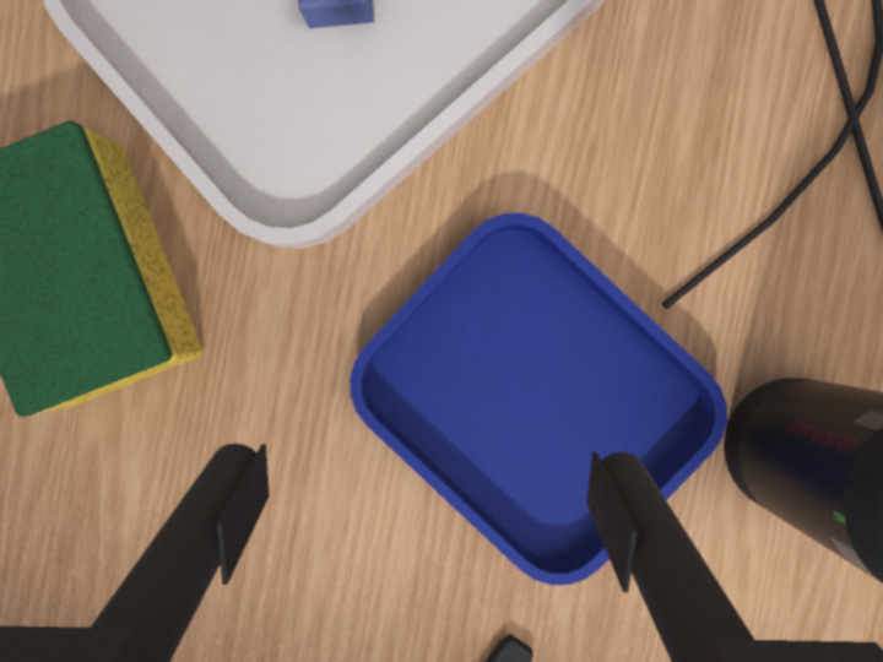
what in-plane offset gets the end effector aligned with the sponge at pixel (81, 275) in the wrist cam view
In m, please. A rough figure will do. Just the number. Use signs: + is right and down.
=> [-0.14, -0.02]
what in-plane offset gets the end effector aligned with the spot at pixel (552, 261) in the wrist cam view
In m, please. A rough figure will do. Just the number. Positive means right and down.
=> [+0.05, -0.02]
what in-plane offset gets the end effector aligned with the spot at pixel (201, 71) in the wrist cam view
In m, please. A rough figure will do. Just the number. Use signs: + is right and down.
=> [-0.10, -0.10]
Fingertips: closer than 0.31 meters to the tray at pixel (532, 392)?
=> yes
